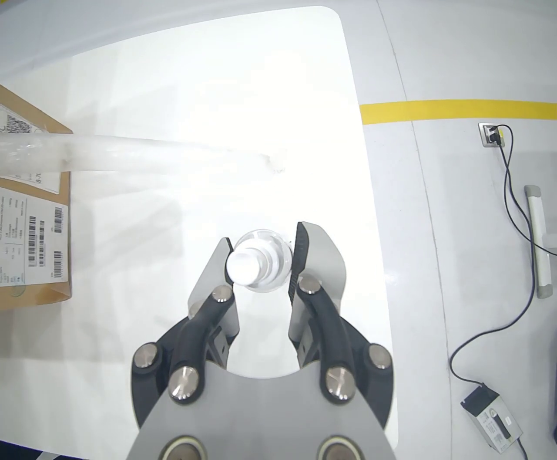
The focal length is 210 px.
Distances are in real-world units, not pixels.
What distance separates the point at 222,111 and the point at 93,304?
0.971 feet

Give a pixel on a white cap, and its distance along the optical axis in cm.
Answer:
(257, 265), 8.5 cm

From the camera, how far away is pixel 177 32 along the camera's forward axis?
0.281 m

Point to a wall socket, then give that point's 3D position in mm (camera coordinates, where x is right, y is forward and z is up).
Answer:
(490, 129), at (987, 855, 457)

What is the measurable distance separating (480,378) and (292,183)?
1091 mm

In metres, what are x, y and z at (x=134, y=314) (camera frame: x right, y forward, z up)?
(-0.169, 0.254, -0.103)

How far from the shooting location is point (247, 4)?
1.017 meters

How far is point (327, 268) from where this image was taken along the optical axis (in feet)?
0.313

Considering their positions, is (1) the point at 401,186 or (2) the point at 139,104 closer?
(2) the point at 139,104

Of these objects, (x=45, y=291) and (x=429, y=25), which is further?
(x=429, y=25)

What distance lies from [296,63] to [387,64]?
1030mm

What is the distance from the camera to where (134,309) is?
10.02 inches

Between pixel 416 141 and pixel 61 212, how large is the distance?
1.133m

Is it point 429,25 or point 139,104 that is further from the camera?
point 429,25

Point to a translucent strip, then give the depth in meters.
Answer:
(129, 150), 0.273 meters

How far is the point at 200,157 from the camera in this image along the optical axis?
10.43 inches

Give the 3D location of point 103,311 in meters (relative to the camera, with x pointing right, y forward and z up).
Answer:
(-0.211, 0.257, -0.102)

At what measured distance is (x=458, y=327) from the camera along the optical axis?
756 millimetres

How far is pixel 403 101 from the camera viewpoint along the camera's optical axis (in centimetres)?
89.8

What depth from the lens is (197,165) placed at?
26.5cm
